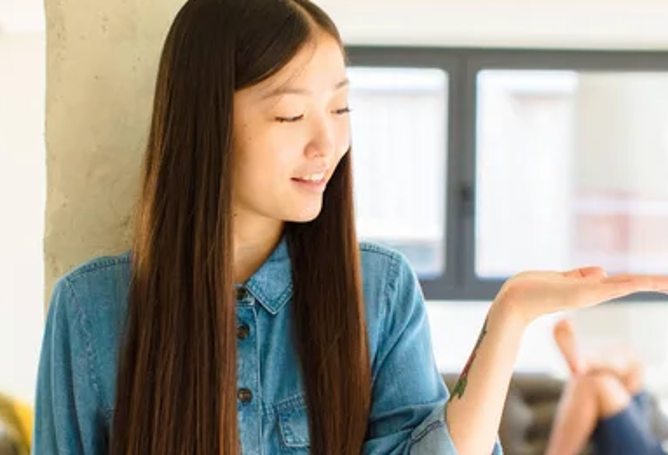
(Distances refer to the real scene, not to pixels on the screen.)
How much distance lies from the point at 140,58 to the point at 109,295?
0.37 meters

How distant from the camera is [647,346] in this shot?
18.2 feet

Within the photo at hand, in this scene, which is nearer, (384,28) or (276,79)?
(276,79)

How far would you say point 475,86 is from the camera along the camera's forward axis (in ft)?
17.6

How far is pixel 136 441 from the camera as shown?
1199 mm

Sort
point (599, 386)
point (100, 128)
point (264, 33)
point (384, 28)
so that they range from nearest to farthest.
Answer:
point (264, 33) → point (100, 128) → point (599, 386) → point (384, 28)

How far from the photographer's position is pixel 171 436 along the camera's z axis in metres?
1.20

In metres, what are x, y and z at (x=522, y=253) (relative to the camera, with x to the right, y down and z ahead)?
(0.89, 0.12, 5.51)

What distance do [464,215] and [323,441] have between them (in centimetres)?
420

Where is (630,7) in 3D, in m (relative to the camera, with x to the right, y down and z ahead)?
(1.06, -0.78, 4.19)

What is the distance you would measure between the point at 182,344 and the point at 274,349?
12cm

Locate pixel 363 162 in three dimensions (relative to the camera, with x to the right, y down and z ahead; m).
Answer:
(0.14, -0.30, 5.48)

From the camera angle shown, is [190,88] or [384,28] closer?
[190,88]

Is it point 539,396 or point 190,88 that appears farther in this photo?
point 539,396

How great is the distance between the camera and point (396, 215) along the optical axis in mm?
5485

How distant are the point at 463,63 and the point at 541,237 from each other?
911 mm

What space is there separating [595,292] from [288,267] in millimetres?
364

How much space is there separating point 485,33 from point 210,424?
167 inches

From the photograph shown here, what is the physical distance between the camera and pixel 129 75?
4.87 ft

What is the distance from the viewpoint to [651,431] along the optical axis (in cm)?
436

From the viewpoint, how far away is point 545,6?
4.14 metres

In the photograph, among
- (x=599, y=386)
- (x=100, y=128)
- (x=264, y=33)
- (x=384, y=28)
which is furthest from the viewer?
(x=384, y=28)

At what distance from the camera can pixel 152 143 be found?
1220 mm
